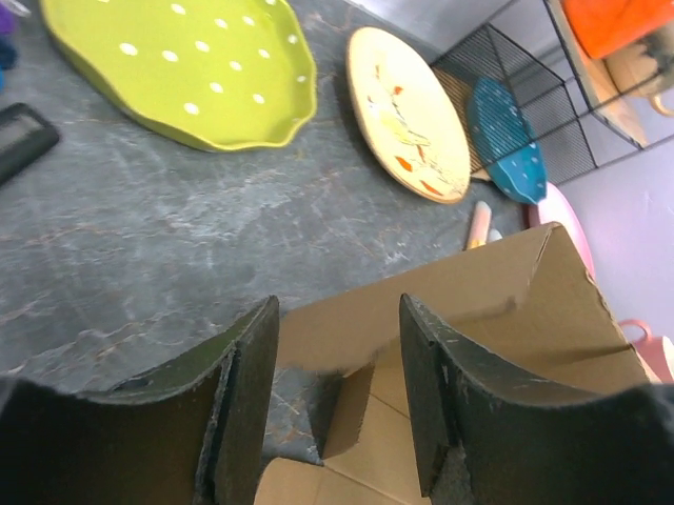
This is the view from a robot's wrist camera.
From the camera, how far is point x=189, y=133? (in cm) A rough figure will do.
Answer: about 24 centimeters
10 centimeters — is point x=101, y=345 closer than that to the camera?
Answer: no
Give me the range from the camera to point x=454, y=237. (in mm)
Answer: about 464 millimeters
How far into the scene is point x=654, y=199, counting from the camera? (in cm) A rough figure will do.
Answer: about 66 centimeters
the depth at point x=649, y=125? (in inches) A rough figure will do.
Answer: about 26 inches
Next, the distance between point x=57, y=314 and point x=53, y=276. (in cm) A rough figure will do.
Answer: about 2 centimeters
